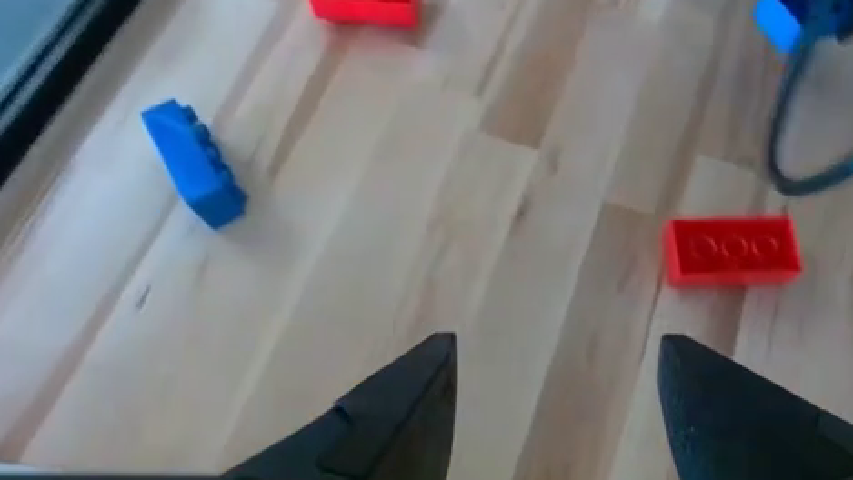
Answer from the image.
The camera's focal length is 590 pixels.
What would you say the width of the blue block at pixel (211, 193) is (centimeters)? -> Something like 3 centimeters.
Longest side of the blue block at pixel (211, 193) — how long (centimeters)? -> About 7 centimeters.
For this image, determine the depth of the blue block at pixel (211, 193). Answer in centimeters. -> It's 29 centimeters away.
